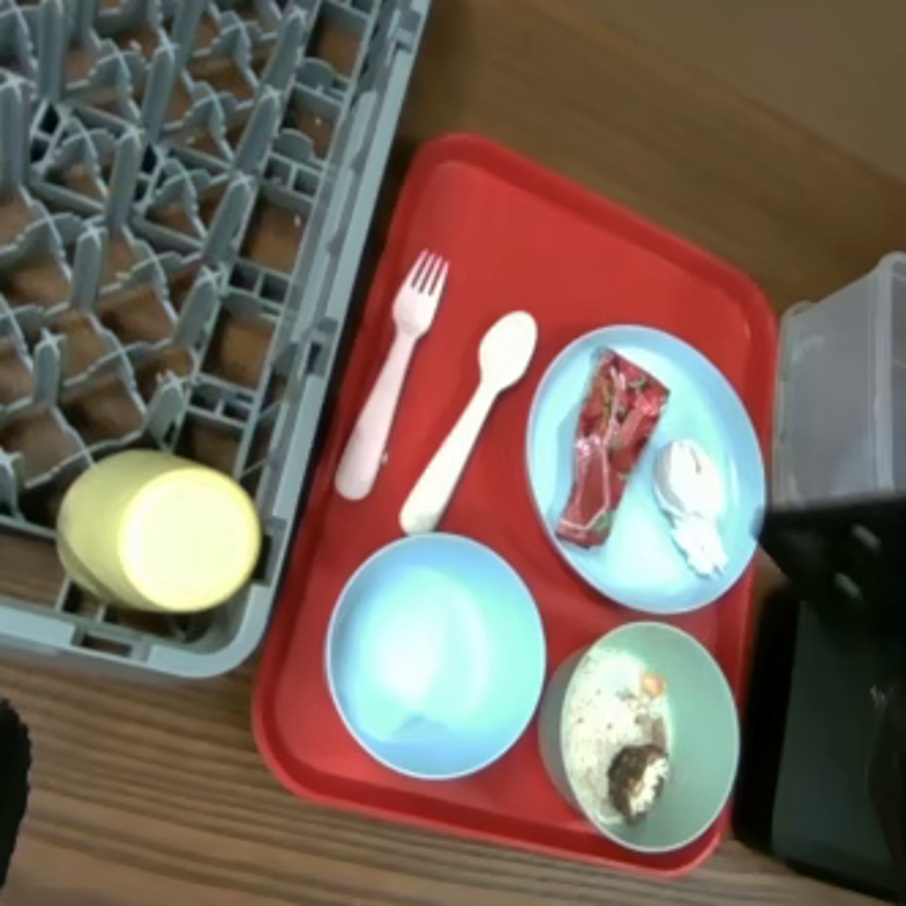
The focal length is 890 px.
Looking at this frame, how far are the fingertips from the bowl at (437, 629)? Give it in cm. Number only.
39.9
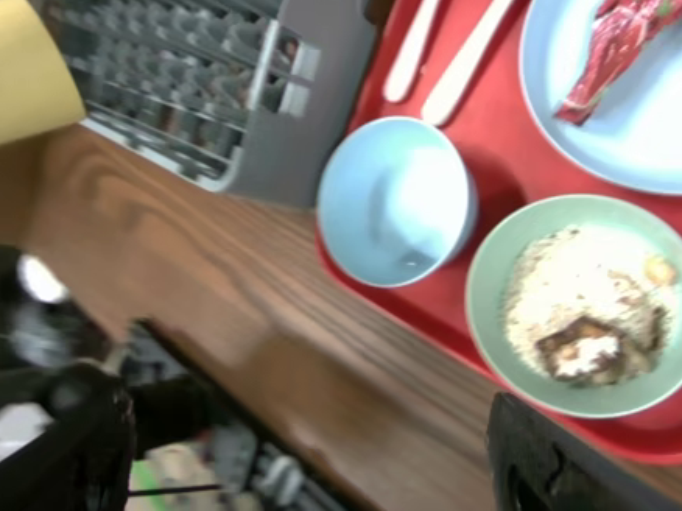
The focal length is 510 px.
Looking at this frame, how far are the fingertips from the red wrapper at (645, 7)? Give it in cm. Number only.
32.1
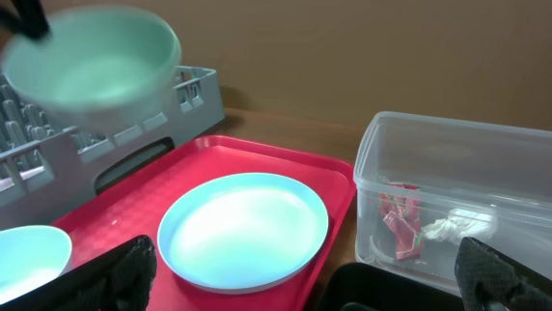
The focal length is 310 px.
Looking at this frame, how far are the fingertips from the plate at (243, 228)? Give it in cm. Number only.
28.5
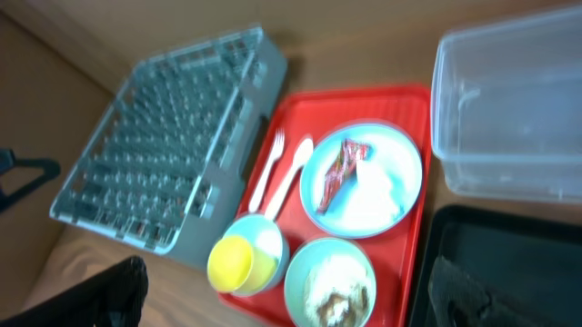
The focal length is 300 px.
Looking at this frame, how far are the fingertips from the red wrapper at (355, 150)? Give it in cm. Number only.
39.7
